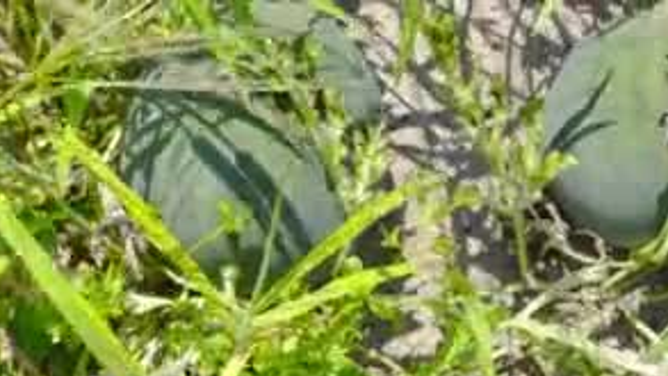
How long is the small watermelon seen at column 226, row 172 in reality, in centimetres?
19
